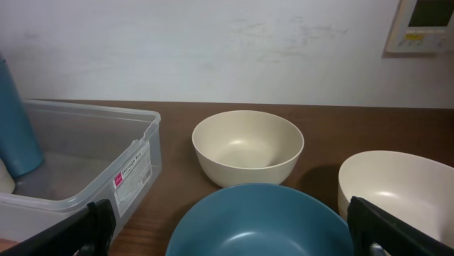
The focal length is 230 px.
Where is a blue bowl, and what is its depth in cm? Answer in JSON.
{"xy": [260, 220], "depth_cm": 26.4}
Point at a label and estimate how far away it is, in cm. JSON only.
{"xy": [131, 178], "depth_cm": 27.2}
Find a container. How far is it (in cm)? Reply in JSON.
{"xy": [98, 141], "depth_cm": 37.9}
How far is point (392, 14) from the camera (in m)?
0.513
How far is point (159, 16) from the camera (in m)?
0.543
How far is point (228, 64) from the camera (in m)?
0.589
